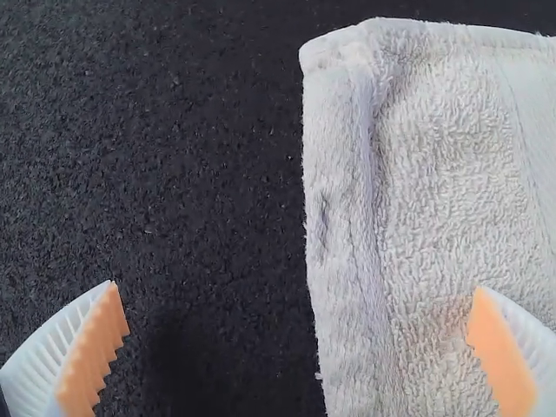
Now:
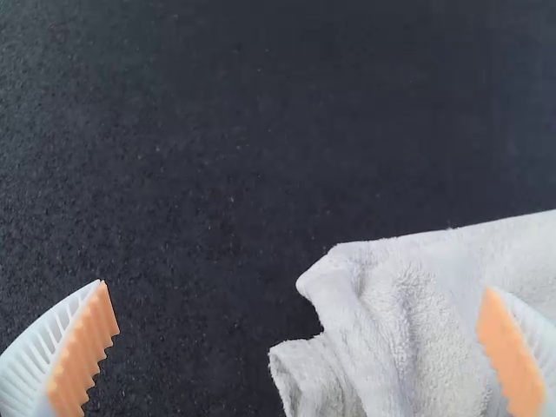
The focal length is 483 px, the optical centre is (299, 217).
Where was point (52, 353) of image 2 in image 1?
on the gripper
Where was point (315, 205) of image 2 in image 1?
out of view
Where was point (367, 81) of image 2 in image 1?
out of view
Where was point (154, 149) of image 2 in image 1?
out of view
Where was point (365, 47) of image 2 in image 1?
out of view
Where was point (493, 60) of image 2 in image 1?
out of view
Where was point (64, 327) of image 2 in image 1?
on the gripper
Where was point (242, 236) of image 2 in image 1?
out of view
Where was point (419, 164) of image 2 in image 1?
out of view
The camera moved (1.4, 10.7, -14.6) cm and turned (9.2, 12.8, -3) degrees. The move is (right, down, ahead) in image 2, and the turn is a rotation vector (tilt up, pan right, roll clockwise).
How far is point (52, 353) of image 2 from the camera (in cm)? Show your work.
Match in image 1: it moves with the camera, so can't triangulate
Depth ≈ 9.1 cm
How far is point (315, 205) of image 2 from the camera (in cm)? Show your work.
Match in image 1: out of view, so can't triangulate
Depth ≈ 22.8 cm
